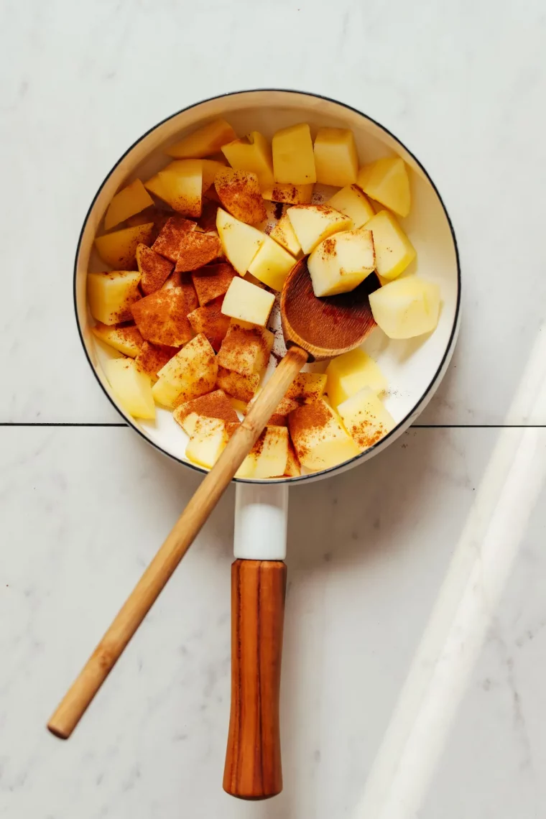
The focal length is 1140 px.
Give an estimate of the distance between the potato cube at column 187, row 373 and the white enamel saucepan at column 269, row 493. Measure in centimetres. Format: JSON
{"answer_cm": 8.8}
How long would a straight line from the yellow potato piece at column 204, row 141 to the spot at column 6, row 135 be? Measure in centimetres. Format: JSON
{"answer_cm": 11.7}
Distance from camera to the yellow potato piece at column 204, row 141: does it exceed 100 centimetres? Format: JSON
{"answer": false}
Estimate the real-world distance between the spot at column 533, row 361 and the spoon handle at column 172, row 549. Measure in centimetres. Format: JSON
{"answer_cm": 22.7}
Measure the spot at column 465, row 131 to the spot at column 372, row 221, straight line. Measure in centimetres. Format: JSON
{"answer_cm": 7.5}
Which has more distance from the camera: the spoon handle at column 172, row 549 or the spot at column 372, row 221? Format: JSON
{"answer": "spot at column 372, row 221"}
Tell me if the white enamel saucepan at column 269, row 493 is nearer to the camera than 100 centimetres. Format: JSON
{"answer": true}
